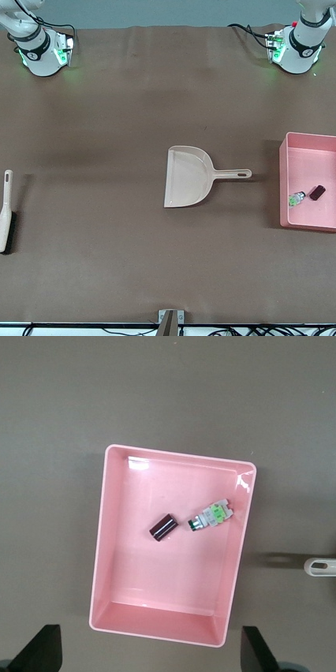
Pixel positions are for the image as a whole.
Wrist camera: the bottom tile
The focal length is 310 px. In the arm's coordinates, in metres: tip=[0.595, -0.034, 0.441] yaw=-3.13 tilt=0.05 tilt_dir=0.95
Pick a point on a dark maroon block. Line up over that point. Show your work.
Dark maroon block: pixel (164, 527)
Where the gripper would land: (172, 530)
Error right in the image ≈ -0.015 m
Error up in the image ≈ 0.008 m
Image right, in the arm's axes = (cos(yaw), sin(yaw)) = (cos(-3.13), sin(-3.13)) = (-1.000, -0.012)
Image up, in the arm's axes = (-sin(yaw), cos(yaw)) = (0.012, -1.000)
Move = error right × image right + error up × image up = -0.015 × (-1.000, -0.012) + 0.008 × (0.012, -1.000) = (0.015, -0.008) m
Goal = tip + move = (0.595, -0.034) + (0.015, -0.008) = (0.610, -0.042) m
Distance to move = √(0.015² + (-0.008)²) = 0.017 m
Lined up to begin with (within 0.02 m)? 0.017 < 0.02, so yes
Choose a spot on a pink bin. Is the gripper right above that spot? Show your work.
Pink bin: pixel (98, 541)
Where the gripper would land: (172, 530)
Error right in the image ≈ -0.121 m
Error up in the image ≈ -0.002 m
Image right, in the arm's axes = (cos(yaw), sin(yaw)) = (cos(-3.13), sin(-3.13)) = (-1.000, -0.012)
Image up, in the arm's axes = (-sin(yaw), cos(yaw)) = (0.012, -1.000)
Move = error right × image right + error up × image up = -0.121 × (-1.000, -0.012) + (-0.002) × (0.012, -1.000) = (0.121, 0.003) m
Goal = tip + move = (0.595, -0.034) + (0.121, 0.003) = (0.716, -0.031) m
Distance to move = √(0.121² + 0.003²) = 0.121 m
Lined up (within 0.02 m)? 0.121 ≥ 0.02, so no
